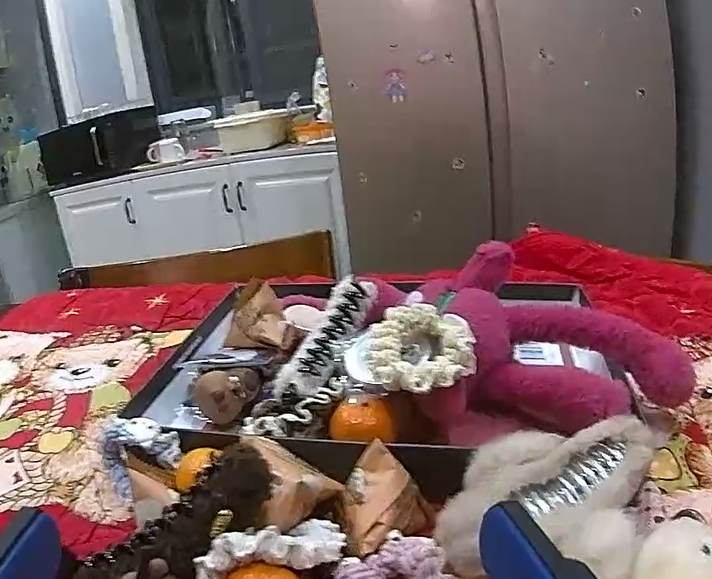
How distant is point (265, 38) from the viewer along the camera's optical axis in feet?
6.58

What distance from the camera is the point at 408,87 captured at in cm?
117.8

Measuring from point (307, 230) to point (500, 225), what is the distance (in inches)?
30.28

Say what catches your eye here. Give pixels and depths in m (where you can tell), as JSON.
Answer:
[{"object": "tray", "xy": [195, 345]}, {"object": "magenta plush toy", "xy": [549, 393], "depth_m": 0.276}]

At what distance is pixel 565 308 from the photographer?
31.8 cm

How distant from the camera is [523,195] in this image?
122.3cm

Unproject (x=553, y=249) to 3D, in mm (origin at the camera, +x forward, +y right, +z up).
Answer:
(523, 216, 48)

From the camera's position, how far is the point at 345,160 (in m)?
1.29

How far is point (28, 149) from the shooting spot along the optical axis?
75.56 inches

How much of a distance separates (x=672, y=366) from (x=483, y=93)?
3.382ft

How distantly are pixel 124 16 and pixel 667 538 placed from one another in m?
2.54

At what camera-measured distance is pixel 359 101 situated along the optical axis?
1216 millimetres

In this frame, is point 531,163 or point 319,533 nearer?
point 319,533

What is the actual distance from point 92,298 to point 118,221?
1488 millimetres

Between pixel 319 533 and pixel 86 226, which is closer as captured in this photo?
pixel 319 533

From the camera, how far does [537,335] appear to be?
0.32 meters

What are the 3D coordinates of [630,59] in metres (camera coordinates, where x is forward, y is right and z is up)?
(1.025, 0.693, 0.579)

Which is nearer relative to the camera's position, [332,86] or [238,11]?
[332,86]
